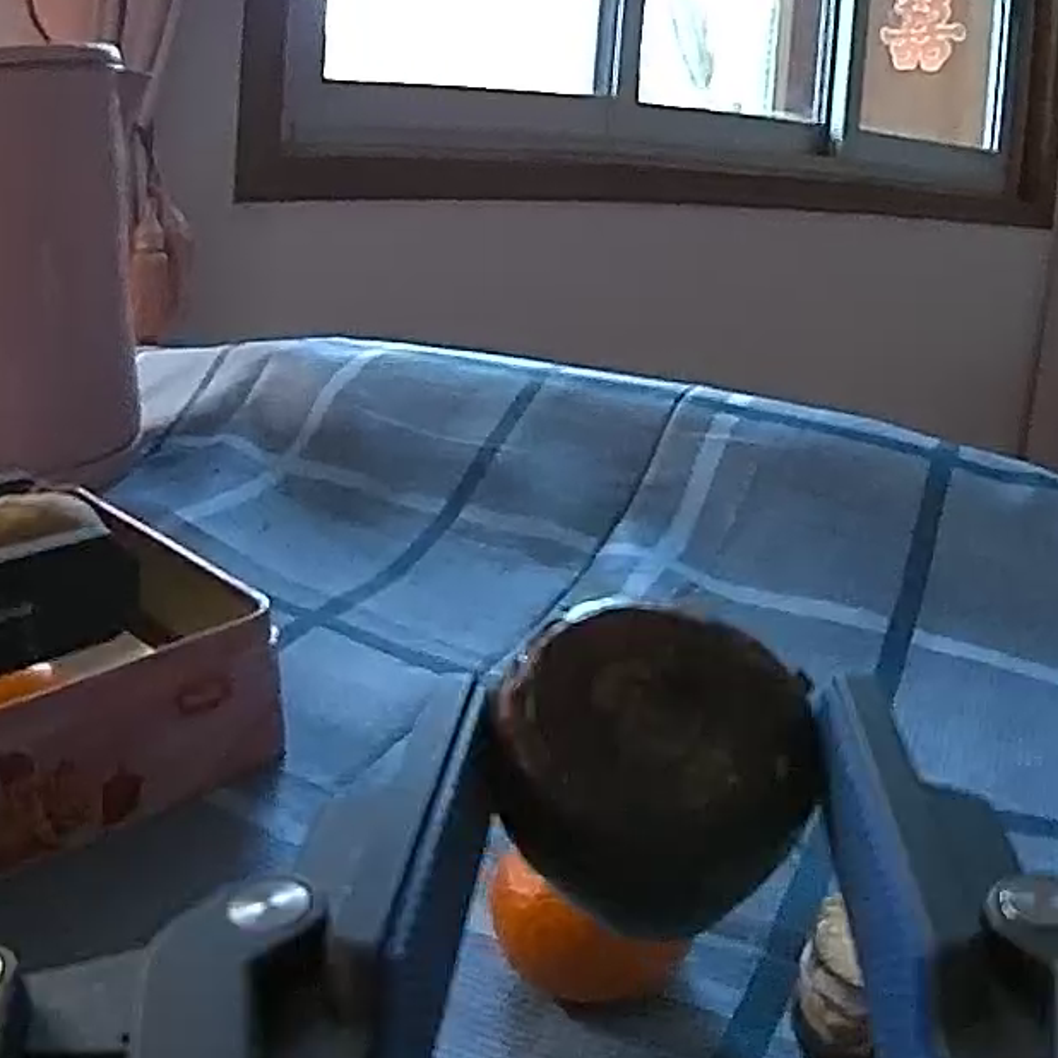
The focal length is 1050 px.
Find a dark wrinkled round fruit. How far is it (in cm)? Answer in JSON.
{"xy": [656, 790], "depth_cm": 10.6}
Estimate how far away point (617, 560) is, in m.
0.430
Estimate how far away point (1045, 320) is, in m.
2.402
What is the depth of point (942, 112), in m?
2.232
